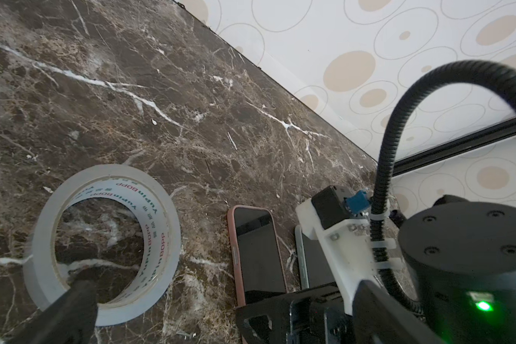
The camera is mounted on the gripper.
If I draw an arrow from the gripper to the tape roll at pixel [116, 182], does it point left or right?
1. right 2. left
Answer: 2
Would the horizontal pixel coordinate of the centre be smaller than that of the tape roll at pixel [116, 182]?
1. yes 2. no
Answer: 2
